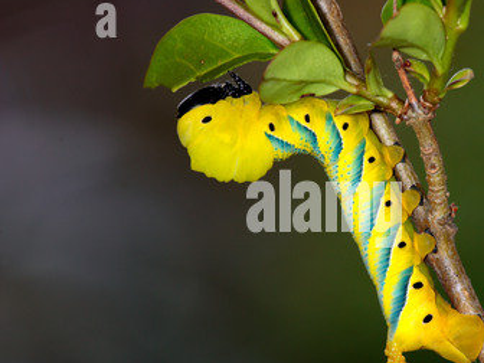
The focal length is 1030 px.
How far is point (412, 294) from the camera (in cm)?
32.6
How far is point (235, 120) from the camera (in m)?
0.328
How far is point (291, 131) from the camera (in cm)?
33.1
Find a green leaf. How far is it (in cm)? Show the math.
Pixel: (205, 51)
Edges: (149, 66), (265, 38)
Apparent size = √((265 - 149)² + (66 - 38)²) = 119 px
True size ≈ 3.2 cm
Depth = focal length · true size / apparent size = 1030 · 3.2 / 119 = 27.7 cm
